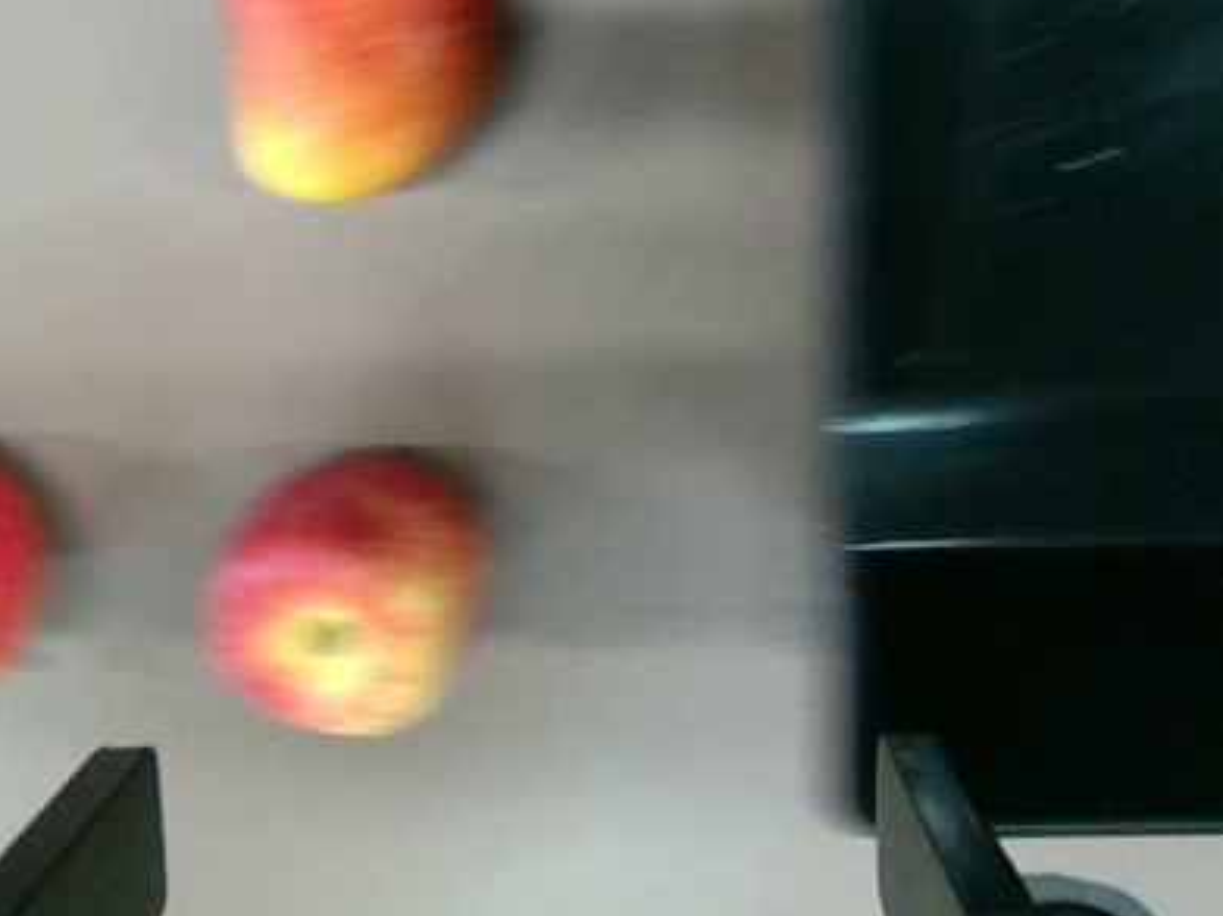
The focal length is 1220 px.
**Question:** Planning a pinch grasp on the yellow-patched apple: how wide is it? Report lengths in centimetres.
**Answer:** roughly 6.7 cm

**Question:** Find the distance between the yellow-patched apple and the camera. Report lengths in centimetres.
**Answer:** roughly 30.8 cm

